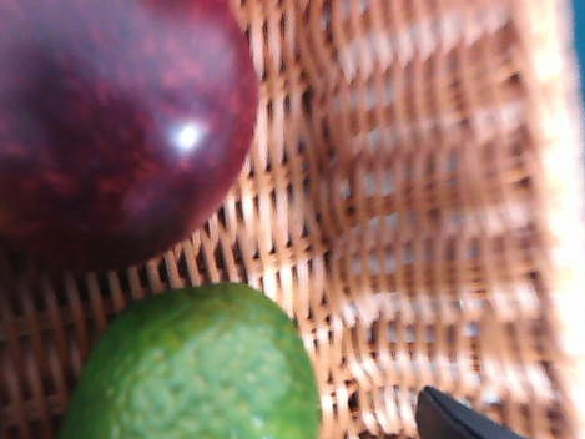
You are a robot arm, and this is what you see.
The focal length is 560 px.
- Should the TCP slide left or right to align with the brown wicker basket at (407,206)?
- For the brown wicker basket at (407,206), it's right.
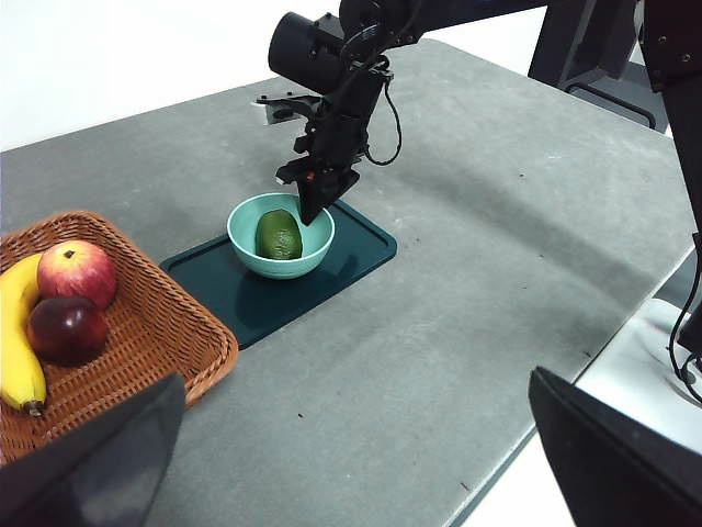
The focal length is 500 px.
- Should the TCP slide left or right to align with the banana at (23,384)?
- For the banana at (23,384), it's left.
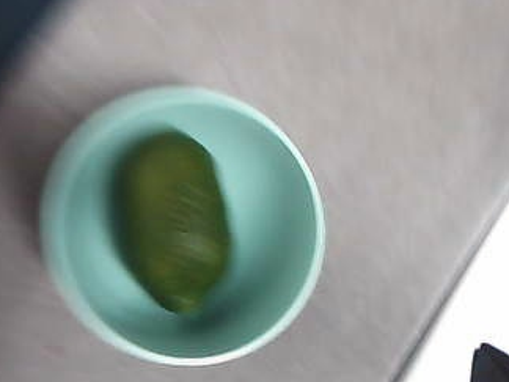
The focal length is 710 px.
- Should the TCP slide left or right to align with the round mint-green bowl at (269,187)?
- For the round mint-green bowl at (269,187), it's right.
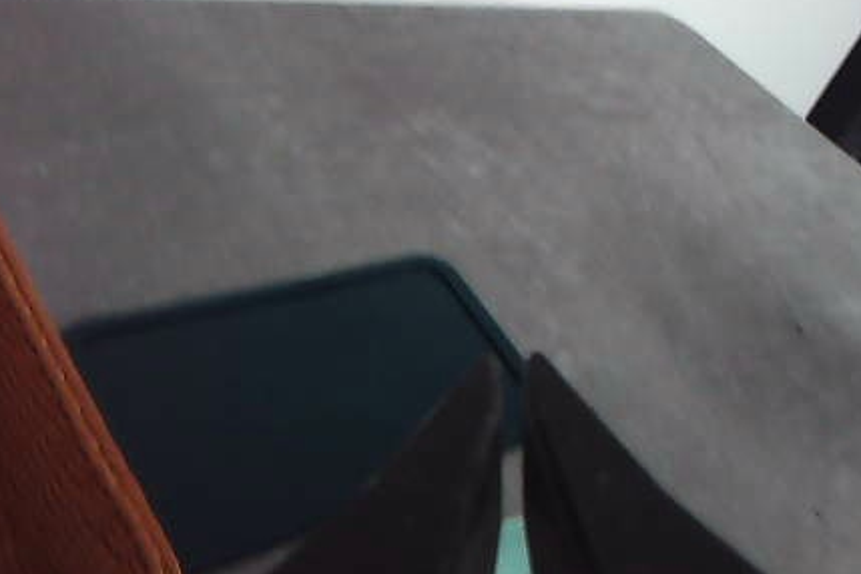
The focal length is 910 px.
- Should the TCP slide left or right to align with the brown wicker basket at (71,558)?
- For the brown wicker basket at (71,558), it's left.
